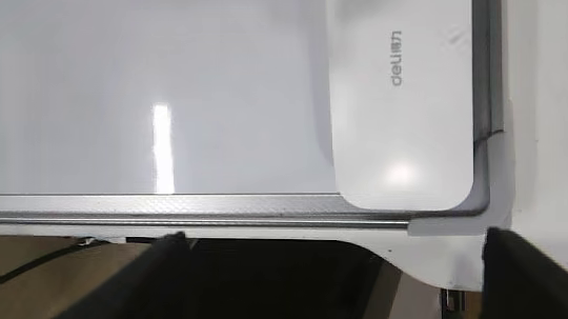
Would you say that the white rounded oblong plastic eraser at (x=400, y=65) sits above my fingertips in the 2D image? yes
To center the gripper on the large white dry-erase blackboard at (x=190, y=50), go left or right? left
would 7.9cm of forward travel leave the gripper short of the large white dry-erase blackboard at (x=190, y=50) yes
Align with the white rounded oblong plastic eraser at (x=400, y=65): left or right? right
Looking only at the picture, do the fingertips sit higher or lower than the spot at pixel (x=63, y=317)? higher
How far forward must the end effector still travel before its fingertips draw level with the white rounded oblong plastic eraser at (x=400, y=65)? approximately 11.4cm
